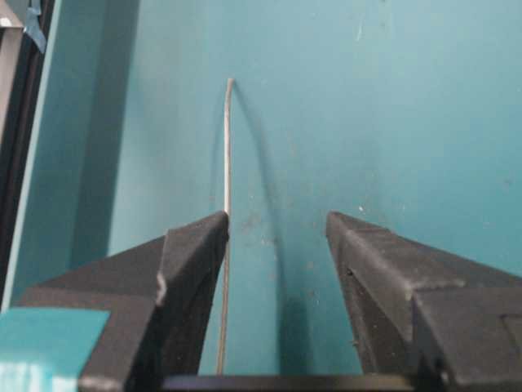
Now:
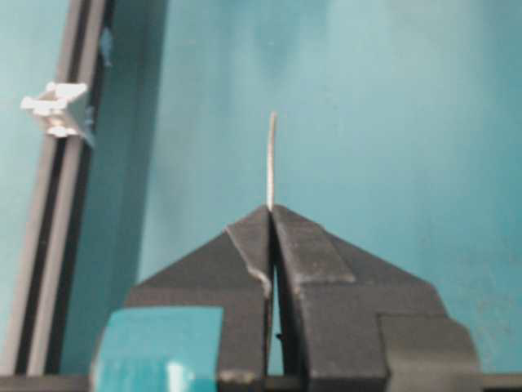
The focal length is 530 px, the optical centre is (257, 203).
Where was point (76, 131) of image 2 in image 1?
[10, 23]
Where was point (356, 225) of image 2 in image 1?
[413, 159]
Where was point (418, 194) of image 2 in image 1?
[500, 116]
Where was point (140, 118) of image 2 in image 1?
[113, 16]
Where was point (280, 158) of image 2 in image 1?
[307, 67]
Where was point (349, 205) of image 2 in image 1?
[404, 131]
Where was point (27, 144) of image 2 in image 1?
out of view
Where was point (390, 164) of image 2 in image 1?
[459, 75]
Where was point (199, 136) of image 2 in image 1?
[194, 40]
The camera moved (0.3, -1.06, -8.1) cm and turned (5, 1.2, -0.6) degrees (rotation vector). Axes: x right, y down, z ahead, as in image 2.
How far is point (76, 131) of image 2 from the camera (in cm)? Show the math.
Match in image 1: (10, 23)
Lens distortion: small
With the camera's turn undone = (10, 23) rotated by (-5, -1.2, 0.6) degrees = (5, 69)
Shift in x = 5 - 76 = -71 px
Pixels from centre = 5 - 257 = -252 px
Depth = (focal length × move right - pixels from centre × move ahead) / shift = (530 × 0.3 - (-252) × (-8.1)) / (-71) = (159 - 2041.2) / (-71) = -1882.2 / (-71) = 26.5 cm
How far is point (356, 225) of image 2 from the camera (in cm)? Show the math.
Match in image 1: (413, 159)
Lens distortion: small
With the camera's turn undone = (413, 159) rotated by (-5, -1.2, 0.6) degrees = (401, 207)
Shift in x = 401 - 356 = 45 px
Pixels from centre = 401 - 257 = 144 px
Depth = (focal length × move right - pixels from centre × move ahead) / shift = (530 × 0.3 - 144 × (-8.1)) / 45 = (159 - (-1166.4)) / 45 = 1325.4 / 45 = 29.5 cm
